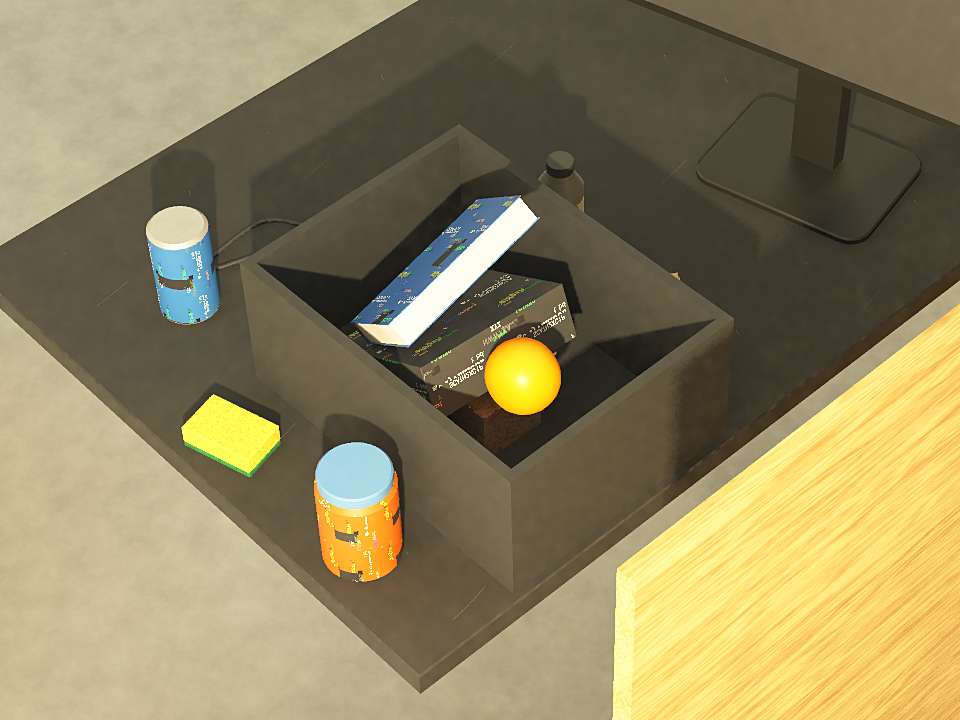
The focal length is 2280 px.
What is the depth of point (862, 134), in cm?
264.6
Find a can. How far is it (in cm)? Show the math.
Pixel: (183, 264)
Opposite edges: (173, 207), (192, 323)
Size in the image = √((192 − 173)² + (323 − 207)²) = 118 px
Physical size ≈ 13.1 cm
Depth = focal length × physical size ÷ size in the image = 2280 × 13.1 ÷ 118 = 253.1 cm
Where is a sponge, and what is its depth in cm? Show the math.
Pixel: (231, 435)
Opposite edges: (192, 416), (270, 454)
Size in the image = √((270 − 192)² + (454 − 416)²) = 87 px
Physical size ≈ 9.1 cm
Depth = focal length × physical size ÷ size in the image = 2280 × 9.1 ÷ 87 = 238.5 cm
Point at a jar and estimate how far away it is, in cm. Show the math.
Pixel: (358, 512)
Opposite edges: (352, 442), (364, 580)
Size in the image = √((364 − 352)² + (580 − 442)²) = 139 px
Physical size ≈ 14.1 cm
Depth = focal length × physical size ÷ size in the image = 2280 × 14.1 ÷ 139 = 231.3 cm
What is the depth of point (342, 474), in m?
2.167
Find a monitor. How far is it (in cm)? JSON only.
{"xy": [813, 134], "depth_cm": 258.5}
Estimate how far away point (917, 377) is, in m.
1.851
